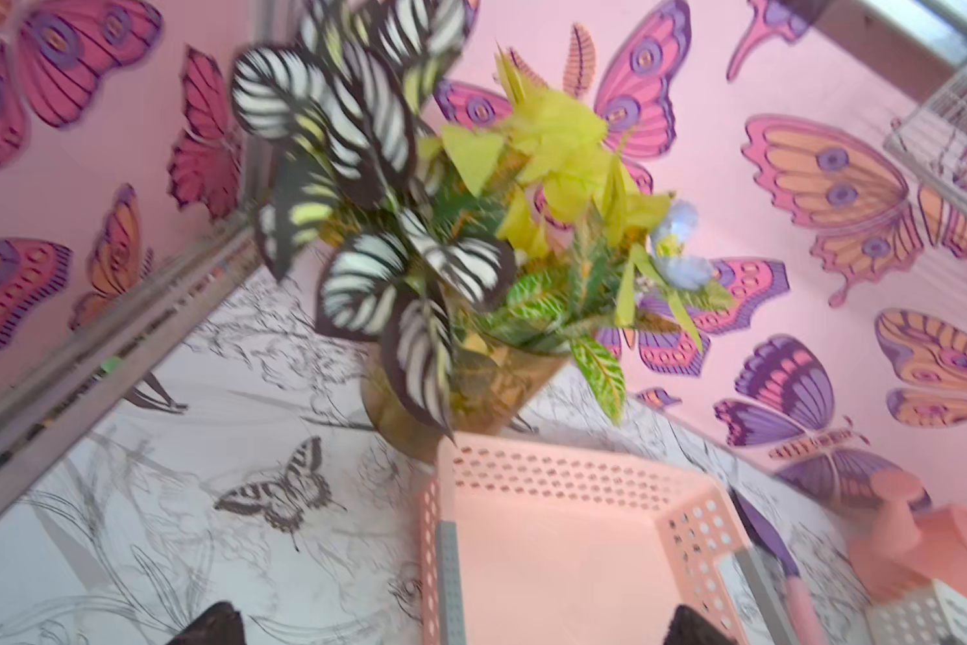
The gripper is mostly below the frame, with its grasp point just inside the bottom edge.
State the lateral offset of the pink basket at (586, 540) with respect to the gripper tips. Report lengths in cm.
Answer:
12.5 cm to the right
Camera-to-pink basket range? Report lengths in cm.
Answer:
41.4 cm
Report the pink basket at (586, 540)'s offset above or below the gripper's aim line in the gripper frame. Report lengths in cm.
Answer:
22.4 cm down
